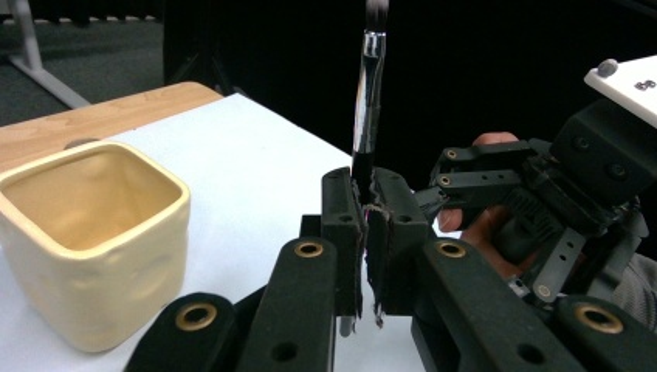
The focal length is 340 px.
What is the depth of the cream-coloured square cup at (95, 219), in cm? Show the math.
Physical size: about 13.0 cm
Opposite edges: (68, 149), (137, 328)
Size in pixels = sqrt((137 - 68)^2 + (328 - 149)^2) = 192 px
Depth = focal length * physical size / size in pixels = 340 * 13.0 / 192 = 23.0 cm
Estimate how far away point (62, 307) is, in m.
0.19
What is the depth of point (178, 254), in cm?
23.5
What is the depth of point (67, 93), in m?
1.36
